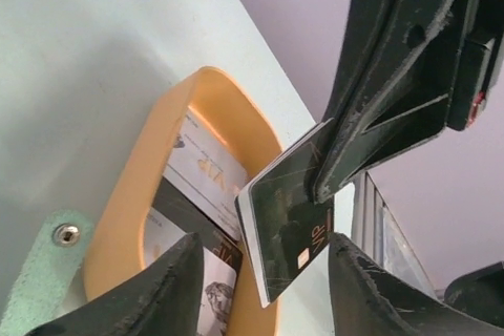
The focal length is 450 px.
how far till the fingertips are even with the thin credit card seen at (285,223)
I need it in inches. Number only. 1.3
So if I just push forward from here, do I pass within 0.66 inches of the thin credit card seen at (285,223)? No
